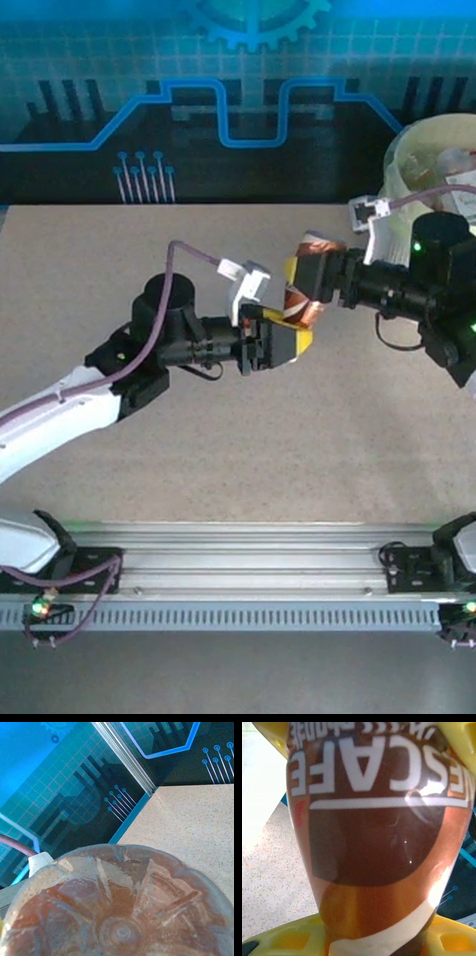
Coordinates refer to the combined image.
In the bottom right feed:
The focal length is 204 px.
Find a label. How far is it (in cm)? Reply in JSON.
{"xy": [381, 852], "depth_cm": 4.9}
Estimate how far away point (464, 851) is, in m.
0.614
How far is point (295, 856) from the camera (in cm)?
51.1
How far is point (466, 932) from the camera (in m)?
0.068
